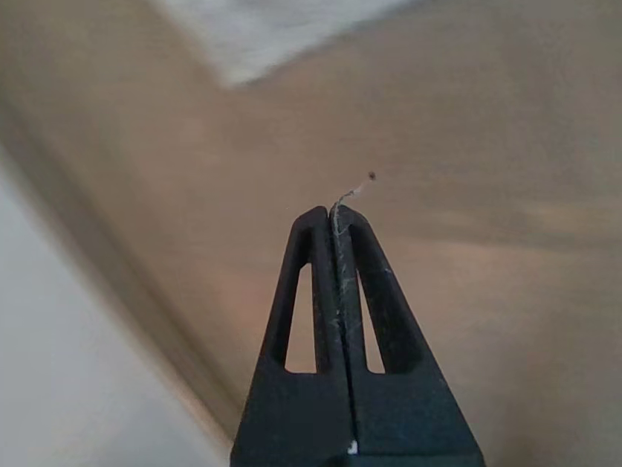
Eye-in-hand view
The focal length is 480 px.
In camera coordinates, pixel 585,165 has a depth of 202 millimeters.
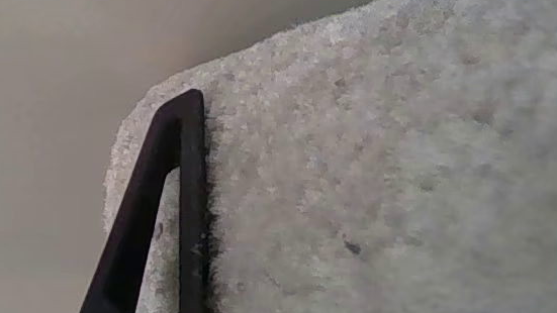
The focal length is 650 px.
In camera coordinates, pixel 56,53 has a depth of 170 millimeters.
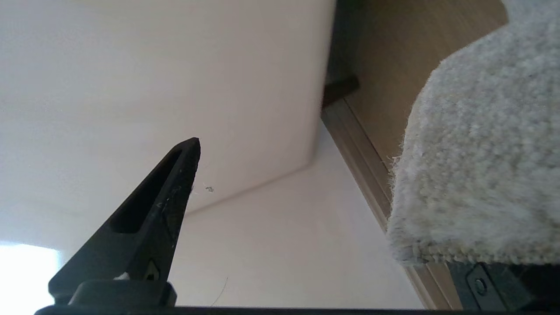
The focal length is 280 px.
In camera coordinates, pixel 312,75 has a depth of 385 millimeters.
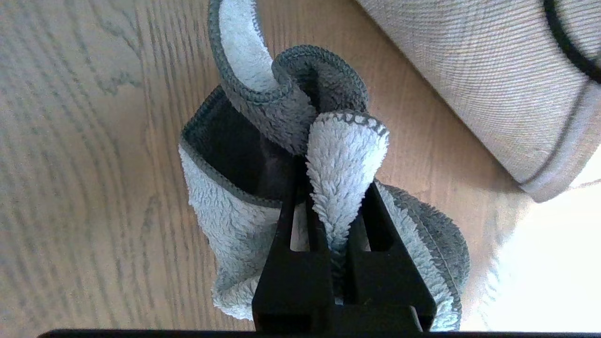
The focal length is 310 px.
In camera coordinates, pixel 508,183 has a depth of 392 millimeters.
